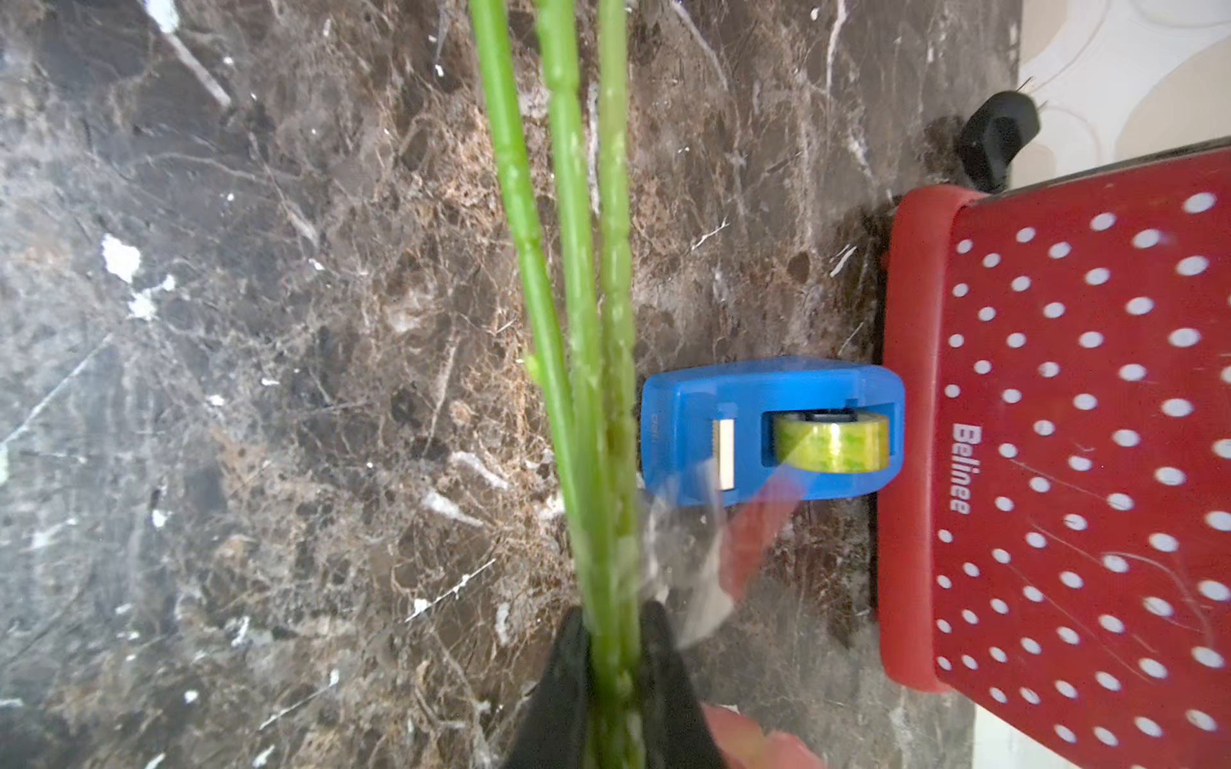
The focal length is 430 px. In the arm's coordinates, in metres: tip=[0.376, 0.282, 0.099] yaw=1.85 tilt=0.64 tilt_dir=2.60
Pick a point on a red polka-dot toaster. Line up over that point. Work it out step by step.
Red polka-dot toaster: at (1064, 432)
Spot straight below the gripper: (514, 510)
Offset right in the picture ≈ 0.212 m
Offset up in the picture ≈ 0.028 m
Picture right, in the arm's axes = (cos(yaw), sin(yaw)) = (cos(1.85), sin(1.85)) = (-0.276, 0.961)
Picture up, in the arm's axes = (-sin(yaw), cos(yaw)) = (-0.961, -0.276)
Move = offset right · picture right + offset up · picture up = 0.212 · (-0.276, 0.961) + 0.028 · (-0.961, -0.276) = (-0.085, 0.196) m
Goal = tip + move = (0.376, 0.282) + (-0.085, 0.196) = (0.291, 0.478) m
Length of the move = √((-0.085)² + 0.196²) = 0.214 m
Lined up before the move (within 0.02 m)? 0.214 ≥ 0.02, so no
